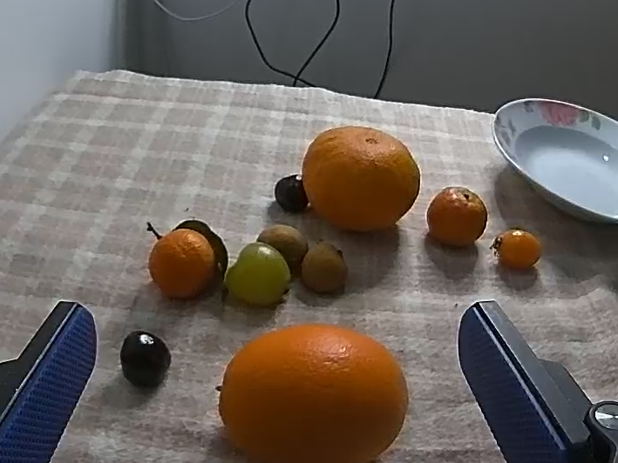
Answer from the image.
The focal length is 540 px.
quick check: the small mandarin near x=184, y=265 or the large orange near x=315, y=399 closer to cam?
The closer one is the large orange.
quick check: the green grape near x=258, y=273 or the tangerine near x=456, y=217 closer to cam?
The closer one is the green grape.
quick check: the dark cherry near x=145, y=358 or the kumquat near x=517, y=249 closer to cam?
The closer one is the dark cherry.
